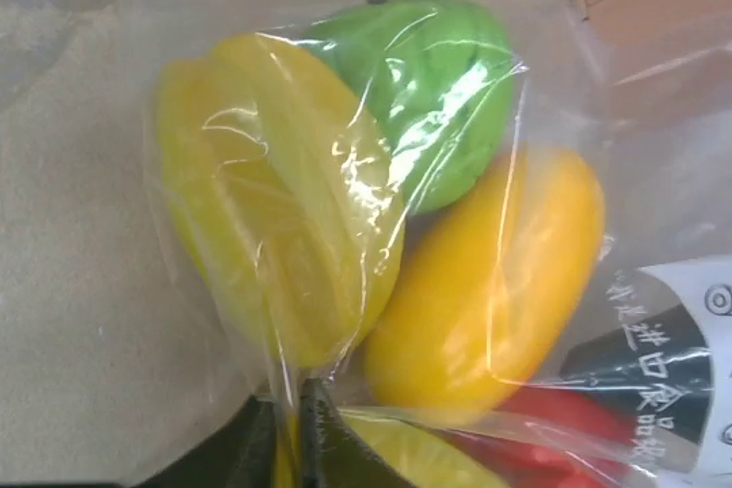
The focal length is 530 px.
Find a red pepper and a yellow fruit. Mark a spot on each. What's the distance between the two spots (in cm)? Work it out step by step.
Red pepper: pixel (537, 469), depth ~ 16.8 cm
Yellow fruit: pixel (485, 296), depth ~ 15.5 cm
Gap across the image ~ 5.9 cm
Depth gap = 16.8 - 15.5 = 1.3 cm
Total distance = sqrt(gap across the image**2 + depth gap**2) = sqrt(5.9**2 + 1.3**2) = 6.0 cm
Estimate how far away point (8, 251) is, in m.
0.142
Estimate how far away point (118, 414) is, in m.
0.158
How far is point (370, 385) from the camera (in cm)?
16.0
